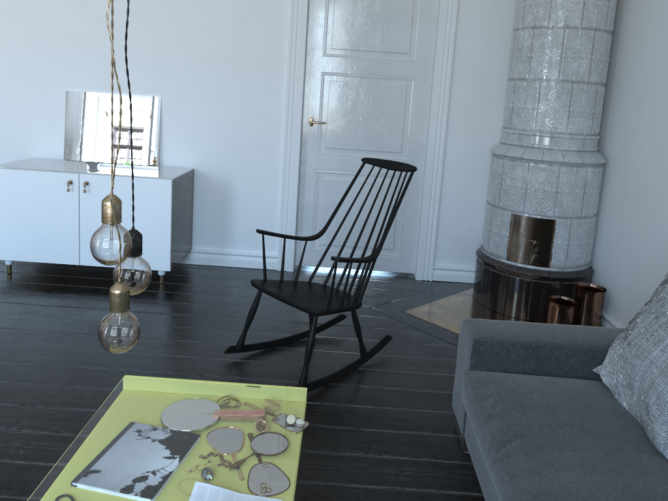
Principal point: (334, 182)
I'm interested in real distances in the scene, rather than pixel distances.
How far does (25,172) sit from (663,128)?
3802mm

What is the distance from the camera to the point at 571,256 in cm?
359

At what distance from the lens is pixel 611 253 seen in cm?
352

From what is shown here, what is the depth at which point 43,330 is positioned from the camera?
3074 millimetres

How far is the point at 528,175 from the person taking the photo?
3561 mm

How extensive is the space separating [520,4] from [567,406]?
8.48ft

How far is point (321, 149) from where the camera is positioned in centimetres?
427

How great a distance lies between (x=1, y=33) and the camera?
4.12 metres

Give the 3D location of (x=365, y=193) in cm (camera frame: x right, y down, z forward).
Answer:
(24, 9, 430)

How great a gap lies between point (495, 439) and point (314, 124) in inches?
111

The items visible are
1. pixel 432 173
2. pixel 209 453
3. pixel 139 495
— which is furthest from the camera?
pixel 209 453

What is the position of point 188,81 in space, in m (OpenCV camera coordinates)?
(-1.05, -0.73, 4.15)

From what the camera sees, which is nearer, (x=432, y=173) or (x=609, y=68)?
(x=609, y=68)

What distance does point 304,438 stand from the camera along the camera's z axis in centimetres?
227

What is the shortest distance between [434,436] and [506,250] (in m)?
1.64

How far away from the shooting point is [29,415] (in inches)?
90.8

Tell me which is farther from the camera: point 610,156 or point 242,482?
point 242,482

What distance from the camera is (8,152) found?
14.0 ft

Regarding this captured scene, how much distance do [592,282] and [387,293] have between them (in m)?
1.34

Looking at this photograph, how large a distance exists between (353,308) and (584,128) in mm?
1881

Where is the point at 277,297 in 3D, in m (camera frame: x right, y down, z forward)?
(-0.27, 0.54, 2.70)

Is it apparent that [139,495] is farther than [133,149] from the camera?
Yes

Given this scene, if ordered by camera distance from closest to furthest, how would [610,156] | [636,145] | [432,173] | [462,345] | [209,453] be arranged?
[462,345]
[636,145]
[610,156]
[432,173]
[209,453]
